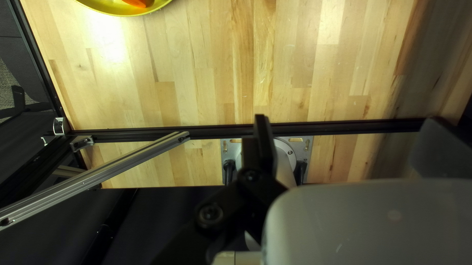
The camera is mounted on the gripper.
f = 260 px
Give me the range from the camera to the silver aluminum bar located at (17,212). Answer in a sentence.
Its depth is about 32.0 centimetres.

